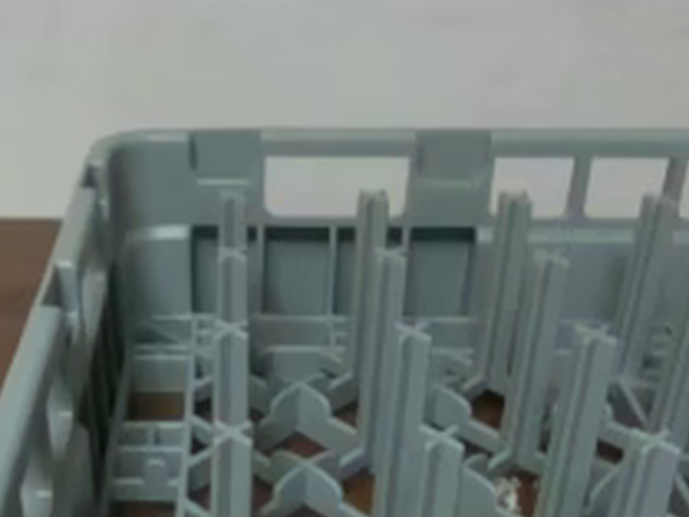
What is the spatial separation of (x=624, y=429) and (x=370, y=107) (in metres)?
0.251

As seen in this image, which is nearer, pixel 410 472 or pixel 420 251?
pixel 410 472

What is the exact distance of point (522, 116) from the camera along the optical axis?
607 mm

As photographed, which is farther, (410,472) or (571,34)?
(571,34)

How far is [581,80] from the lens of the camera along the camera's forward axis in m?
0.601

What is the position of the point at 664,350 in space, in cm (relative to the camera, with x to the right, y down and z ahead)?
(12.9, 3.9, 46.3)

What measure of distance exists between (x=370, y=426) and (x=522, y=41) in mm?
255

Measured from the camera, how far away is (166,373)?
459mm

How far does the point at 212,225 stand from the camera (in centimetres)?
46.9

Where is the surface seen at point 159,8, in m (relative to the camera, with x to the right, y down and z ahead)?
(-0.098, -0.131, 0.568)

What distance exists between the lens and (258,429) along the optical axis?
0.422m

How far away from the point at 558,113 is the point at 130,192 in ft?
0.861

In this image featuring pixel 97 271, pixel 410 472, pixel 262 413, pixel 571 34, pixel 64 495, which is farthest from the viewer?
pixel 571 34

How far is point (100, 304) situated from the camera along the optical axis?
0.386 meters

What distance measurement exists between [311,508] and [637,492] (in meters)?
0.127

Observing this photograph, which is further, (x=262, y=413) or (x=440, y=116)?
(x=440, y=116)

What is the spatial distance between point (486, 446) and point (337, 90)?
0.236 m

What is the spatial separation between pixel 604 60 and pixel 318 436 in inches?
11.08

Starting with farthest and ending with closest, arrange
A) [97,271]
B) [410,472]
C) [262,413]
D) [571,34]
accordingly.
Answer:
[571,34]
[262,413]
[97,271]
[410,472]

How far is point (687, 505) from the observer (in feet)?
1.296

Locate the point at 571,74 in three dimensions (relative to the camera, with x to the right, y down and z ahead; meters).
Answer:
(0.115, -0.095, 0.600)

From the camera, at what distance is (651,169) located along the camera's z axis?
2.002 ft

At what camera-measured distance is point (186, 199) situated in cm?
45.7
